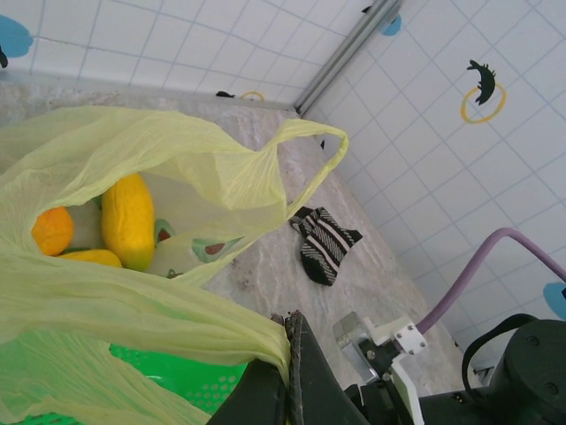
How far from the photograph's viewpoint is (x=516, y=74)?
2.005ft

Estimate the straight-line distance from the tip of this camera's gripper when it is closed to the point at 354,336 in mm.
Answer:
158

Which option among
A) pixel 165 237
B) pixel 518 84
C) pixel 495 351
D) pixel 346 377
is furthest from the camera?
pixel 495 351

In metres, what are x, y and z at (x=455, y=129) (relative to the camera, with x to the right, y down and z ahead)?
(0.347, -0.168, 0.687)

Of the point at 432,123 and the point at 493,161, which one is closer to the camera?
the point at 493,161

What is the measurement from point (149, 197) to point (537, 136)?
2.127 feet

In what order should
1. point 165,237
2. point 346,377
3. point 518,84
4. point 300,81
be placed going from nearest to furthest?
point 165,237, point 346,377, point 518,84, point 300,81

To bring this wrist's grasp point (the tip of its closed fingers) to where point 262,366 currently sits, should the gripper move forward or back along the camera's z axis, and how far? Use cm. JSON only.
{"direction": "back", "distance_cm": 2.9}

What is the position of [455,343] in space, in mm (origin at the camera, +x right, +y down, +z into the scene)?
(349, 262, 694)

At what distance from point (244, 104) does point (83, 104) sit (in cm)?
34.5

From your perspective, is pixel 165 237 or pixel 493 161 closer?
pixel 165 237

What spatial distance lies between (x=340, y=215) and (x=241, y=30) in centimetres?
38.6

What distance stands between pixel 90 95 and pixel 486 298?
0.794 metres

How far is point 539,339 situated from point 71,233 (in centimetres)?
37.2

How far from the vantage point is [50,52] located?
1.532 ft

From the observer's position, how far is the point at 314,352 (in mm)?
70

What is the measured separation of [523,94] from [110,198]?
68.6 centimetres

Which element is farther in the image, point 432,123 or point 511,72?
point 432,123

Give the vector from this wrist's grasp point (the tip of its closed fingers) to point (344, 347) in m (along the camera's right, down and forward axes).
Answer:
(0.042, 0.058, 0.142)

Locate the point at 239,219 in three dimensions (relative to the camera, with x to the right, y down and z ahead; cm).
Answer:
(-4.0, 0.5, 32.3)

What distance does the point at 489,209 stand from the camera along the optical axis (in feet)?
2.193

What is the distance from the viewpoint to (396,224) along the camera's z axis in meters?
0.796

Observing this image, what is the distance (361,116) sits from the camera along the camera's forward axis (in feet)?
2.668

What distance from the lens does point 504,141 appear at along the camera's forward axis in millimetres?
637

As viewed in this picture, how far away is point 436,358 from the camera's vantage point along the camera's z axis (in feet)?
1.999

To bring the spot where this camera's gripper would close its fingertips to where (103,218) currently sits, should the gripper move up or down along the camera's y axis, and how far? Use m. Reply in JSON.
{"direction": "up", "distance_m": 0.029}

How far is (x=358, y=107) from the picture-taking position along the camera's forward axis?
2.673 ft
